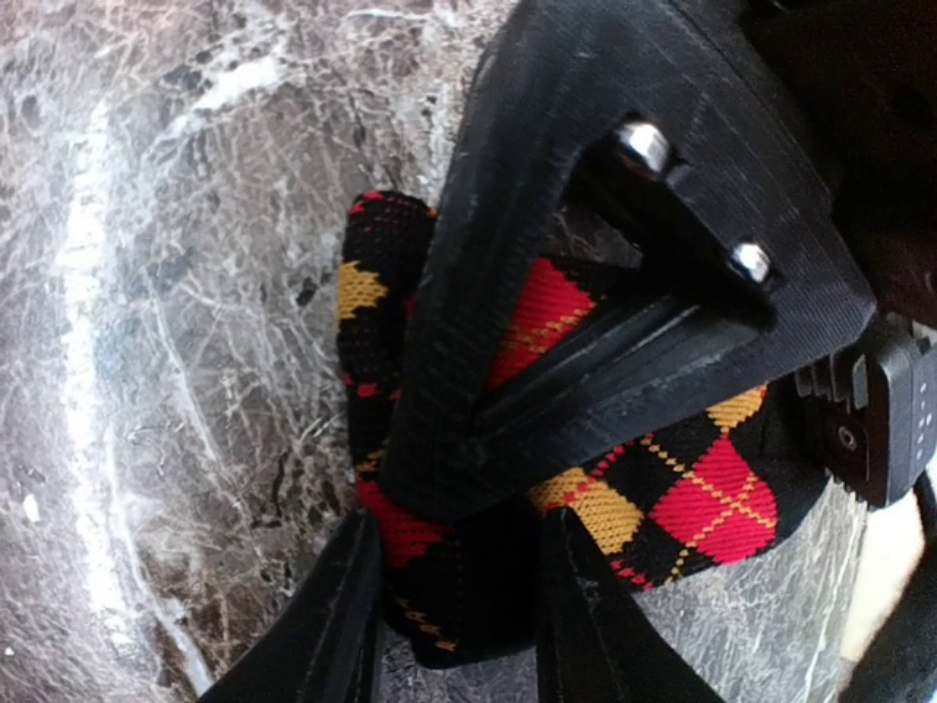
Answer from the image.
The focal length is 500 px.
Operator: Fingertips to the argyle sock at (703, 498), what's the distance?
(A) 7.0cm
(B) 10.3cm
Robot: (A)
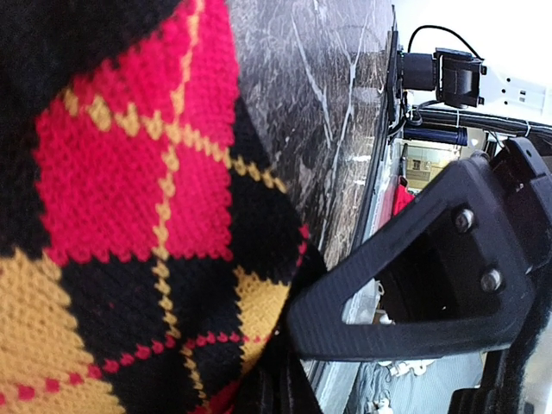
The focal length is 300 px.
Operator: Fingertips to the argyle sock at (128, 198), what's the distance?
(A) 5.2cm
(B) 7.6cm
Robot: (B)
